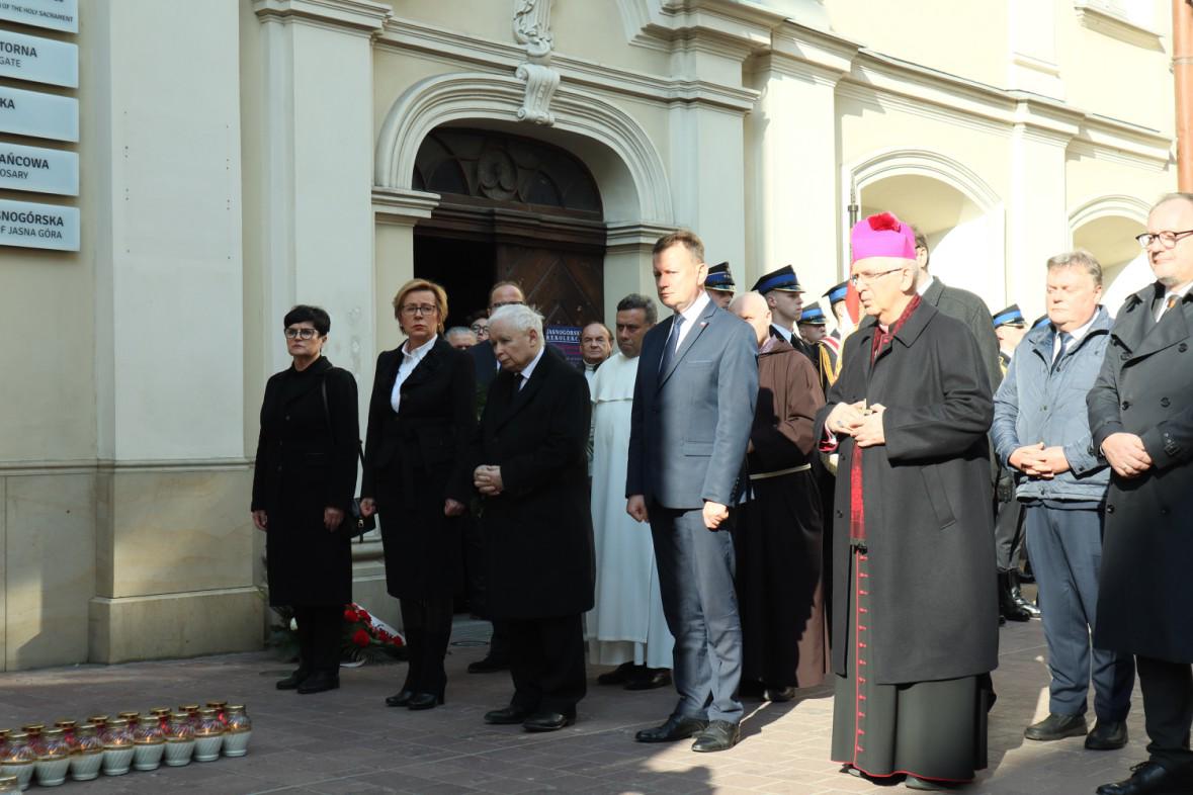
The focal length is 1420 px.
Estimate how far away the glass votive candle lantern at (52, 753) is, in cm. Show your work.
Opposite edges: (53, 726), (53, 786)
Real size: about 21.2 cm
Size in the image = 786 - 726 = 60 px
Distance from the camera = focal length * real size / size in the image = 1420 * 21.2 / 60 = 501.7 cm
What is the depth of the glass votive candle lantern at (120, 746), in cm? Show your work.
Opposite edges: (120, 717), (117, 775)
Real size: about 21.2 cm
Size in the image = sqrt((120 - 117)^2 + (775 - 717)^2) = 58 px
Distance from the camera = focal length * real size / size in the image = 1420 * 21.2 / 58 = 519.0 cm
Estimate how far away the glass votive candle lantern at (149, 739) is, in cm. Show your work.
Opposite edges: (150, 713), (148, 771)
Real size: about 21.2 cm
Size in the image = sqrt((150 - 148)^2 + (771 - 713)^2) = 58 px
Distance from the camera = focal length * real size / size in the image = 1420 * 21.2 / 58 = 519.0 cm
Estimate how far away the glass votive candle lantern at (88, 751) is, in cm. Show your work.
Opposite edges: (89, 722), (82, 781)
Real size: about 21.3 cm
Size in the image = sqrt((89 - 82)^2 + (781 - 722)^2) = 59 px
Distance from the camera = focal length * real size / size in the image = 1420 * 21.3 / 59 = 512.6 cm
